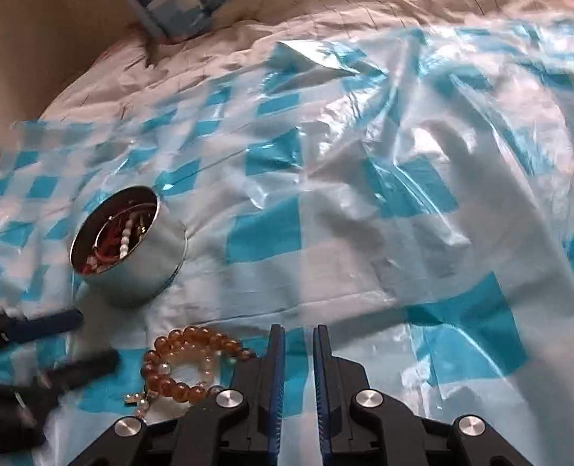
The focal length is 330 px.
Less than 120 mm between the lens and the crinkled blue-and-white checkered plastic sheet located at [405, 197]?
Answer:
no
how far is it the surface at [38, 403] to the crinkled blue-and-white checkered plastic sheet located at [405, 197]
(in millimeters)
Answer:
233 mm
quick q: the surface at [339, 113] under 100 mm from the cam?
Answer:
no
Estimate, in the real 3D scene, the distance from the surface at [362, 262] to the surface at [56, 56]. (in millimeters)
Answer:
1305 mm
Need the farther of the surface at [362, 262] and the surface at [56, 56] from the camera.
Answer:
the surface at [56, 56]
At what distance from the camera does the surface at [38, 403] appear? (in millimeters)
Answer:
97 mm
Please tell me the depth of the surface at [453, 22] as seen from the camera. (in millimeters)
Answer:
479 mm
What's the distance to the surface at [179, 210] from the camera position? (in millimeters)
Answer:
304 mm
